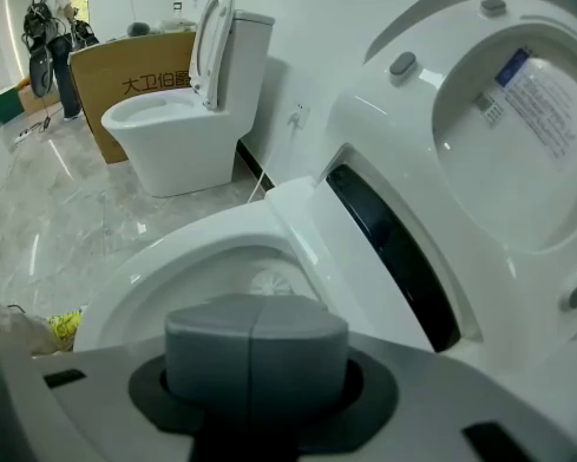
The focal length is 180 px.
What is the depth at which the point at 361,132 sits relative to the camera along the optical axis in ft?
0.660

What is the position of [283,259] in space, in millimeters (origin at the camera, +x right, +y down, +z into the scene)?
(-10, 61, 379)

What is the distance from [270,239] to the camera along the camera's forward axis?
308 millimetres

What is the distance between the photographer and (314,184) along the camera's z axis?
300 mm

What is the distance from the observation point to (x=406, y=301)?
19.2cm

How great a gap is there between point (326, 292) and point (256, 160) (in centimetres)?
79.1

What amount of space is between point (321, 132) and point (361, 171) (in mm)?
339

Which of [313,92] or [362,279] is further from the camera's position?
[313,92]

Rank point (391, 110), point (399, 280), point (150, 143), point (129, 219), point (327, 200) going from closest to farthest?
point (391, 110) < point (399, 280) < point (327, 200) < point (150, 143) < point (129, 219)

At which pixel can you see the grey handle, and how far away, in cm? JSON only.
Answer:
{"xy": [255, 350], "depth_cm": 5.1}

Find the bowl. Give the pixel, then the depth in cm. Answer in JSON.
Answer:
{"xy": [141, 277], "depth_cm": 19.1}

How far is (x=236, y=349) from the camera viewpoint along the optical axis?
5.0 centimetres

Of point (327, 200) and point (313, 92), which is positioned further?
point (313, 92)

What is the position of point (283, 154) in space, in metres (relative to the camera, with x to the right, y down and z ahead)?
(-0.014, -0.309, 0.686)

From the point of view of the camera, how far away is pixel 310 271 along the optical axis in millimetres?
267

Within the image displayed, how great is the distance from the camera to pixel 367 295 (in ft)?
0.736

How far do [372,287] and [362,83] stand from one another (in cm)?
25.5

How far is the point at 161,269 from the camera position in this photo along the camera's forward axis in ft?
0.690

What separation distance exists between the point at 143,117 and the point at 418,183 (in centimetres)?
90.4
